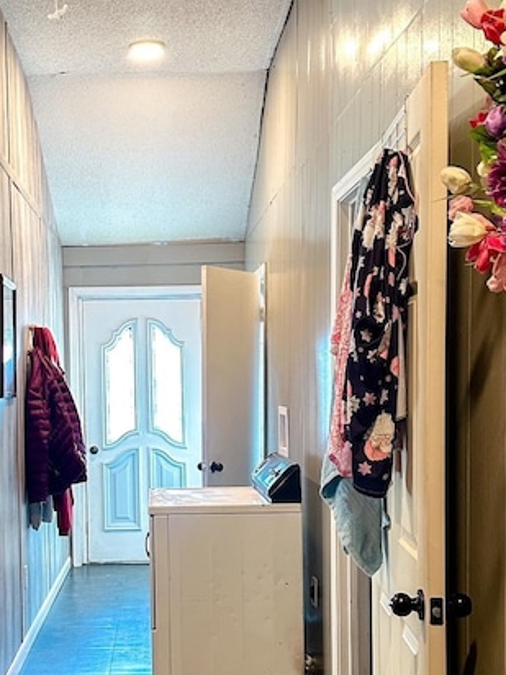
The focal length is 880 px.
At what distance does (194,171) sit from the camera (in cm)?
557

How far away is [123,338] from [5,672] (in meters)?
3.33

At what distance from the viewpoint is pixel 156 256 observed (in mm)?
6340

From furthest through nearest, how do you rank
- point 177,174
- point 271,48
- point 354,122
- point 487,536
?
point 177,174 → point 271,48 → point 354,122 → point 487,536

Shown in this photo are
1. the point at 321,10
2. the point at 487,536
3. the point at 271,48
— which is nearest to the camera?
the point at 487,536

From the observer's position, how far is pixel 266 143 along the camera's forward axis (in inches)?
198

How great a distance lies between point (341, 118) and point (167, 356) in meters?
3.66

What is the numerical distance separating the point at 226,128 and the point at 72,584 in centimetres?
297

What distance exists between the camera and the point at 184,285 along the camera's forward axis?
6337mm

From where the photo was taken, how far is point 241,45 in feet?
14.4

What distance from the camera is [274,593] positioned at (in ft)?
10.5

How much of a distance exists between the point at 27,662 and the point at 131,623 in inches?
32.9

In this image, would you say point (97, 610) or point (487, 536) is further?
point (97, 610)

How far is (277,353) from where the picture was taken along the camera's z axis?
4273mm

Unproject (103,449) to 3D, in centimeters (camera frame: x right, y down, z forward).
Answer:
(-109, 82, 632)

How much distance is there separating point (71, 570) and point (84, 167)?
270cm

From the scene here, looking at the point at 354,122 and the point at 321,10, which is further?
the point at 321,10

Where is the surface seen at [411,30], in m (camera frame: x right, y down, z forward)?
(0.36, -0.70, 2.17)

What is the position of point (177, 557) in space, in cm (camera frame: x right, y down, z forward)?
(-28, 81, 319)

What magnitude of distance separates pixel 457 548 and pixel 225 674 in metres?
1.64

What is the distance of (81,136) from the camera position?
5159mm

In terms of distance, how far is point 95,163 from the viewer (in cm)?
538

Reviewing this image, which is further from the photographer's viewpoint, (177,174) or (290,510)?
(177,174)
